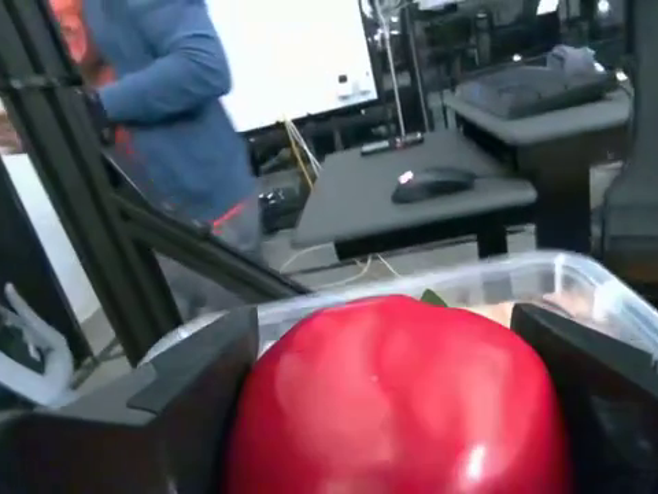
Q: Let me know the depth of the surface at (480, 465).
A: about 6.8 cm
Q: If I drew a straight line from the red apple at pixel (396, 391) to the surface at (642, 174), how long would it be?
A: about 28.1 cm
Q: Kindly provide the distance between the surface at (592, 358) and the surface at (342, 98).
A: about 280.9 cm
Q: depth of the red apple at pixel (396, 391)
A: about 7.3 cm
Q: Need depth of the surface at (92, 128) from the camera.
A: about 26.6 cm
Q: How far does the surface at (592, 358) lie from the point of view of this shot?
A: about 7.5 cm
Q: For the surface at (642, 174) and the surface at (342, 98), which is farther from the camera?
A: the surface at (342, 98)
